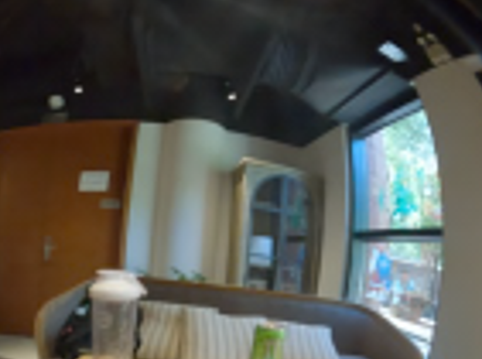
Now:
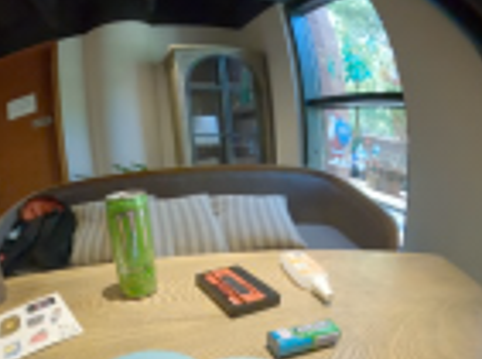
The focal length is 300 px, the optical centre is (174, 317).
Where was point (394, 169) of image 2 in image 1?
[425, 305]
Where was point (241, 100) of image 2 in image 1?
[292, 223]
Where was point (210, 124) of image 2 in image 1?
[265, 246]
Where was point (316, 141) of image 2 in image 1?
[357, 274]
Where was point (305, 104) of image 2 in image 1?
[353, 235]
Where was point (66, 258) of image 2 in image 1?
[134, 349]
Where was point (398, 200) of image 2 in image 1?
[425, 333]
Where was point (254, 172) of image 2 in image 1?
[306, 302]
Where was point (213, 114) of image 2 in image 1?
[270, 236]
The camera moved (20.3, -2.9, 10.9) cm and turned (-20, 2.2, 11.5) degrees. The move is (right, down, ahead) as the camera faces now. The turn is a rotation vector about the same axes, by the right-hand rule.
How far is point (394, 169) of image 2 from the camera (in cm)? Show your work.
Same point in image 1: (425, 305)
Lens distortion: too large to triangulate
Depth: about 121.0 cm
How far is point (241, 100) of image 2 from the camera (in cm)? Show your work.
Same point in image 1: (292, 223)
Lens distortion: too large to triangulate
Depth: about 209.1 cm
